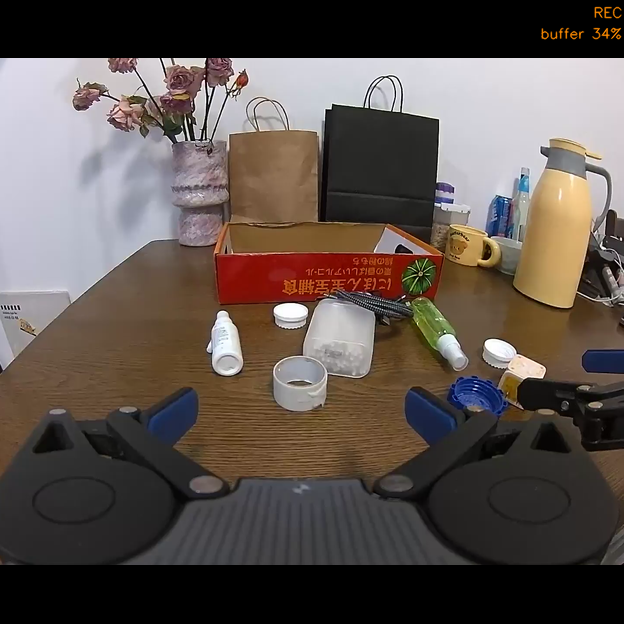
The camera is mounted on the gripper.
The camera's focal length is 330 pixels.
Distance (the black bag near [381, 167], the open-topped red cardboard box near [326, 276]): 36.9 cm
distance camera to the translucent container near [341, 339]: 28.9 cm
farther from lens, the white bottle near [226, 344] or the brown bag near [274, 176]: The brown bag
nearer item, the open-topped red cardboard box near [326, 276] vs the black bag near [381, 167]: The open-topped red cardboard box
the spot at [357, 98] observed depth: 67.0 cm
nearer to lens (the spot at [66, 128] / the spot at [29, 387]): The spot at [29, 387]
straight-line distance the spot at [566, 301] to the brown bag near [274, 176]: 66.4 cm
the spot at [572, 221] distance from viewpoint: 41.6 cm
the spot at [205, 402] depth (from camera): 25.4 cm
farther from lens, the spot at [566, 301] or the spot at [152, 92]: The spot at [152, 92]
